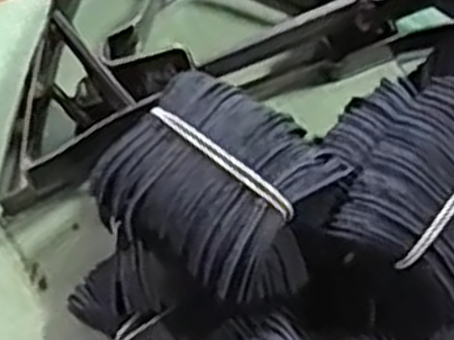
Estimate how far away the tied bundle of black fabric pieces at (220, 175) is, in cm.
42.8
